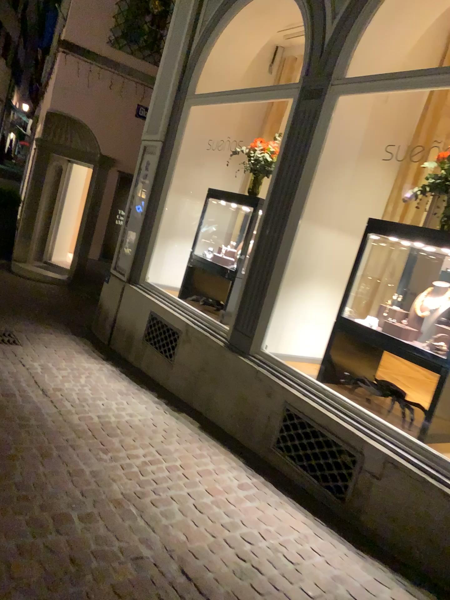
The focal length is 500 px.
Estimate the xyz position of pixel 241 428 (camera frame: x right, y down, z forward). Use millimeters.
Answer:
(125, 984, 3619)

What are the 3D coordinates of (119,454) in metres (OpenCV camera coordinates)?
(-0.63, 0.98, 3.01)

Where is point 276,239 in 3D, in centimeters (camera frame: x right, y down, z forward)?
(39, -41, 374)

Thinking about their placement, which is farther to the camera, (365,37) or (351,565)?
(365,37)

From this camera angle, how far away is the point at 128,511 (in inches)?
95.7

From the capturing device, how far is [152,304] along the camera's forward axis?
494 centimetres

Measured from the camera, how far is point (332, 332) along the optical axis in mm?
3500

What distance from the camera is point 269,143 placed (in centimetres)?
470

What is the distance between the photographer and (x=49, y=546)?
2.03 m

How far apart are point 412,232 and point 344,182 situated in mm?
801

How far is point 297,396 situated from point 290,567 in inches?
45.7

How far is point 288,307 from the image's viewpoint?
3.82m

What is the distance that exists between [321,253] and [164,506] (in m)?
2.19

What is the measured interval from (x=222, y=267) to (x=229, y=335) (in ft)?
2.78

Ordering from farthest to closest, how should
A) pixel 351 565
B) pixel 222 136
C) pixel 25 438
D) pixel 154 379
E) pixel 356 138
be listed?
1. pixel 222 136
2. pixel 154 379
3. pixel 356 138
4. pixel 25 438
5. pixel 351 565

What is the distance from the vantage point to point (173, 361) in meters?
4.52

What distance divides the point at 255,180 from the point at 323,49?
143cm

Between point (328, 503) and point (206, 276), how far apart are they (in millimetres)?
2448

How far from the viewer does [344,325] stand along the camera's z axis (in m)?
3.46

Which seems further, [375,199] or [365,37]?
[375,199]

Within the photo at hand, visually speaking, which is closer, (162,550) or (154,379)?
(162,550)

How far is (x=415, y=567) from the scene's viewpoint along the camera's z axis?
2.40m

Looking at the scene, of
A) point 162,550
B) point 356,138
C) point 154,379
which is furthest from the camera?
point 154,379
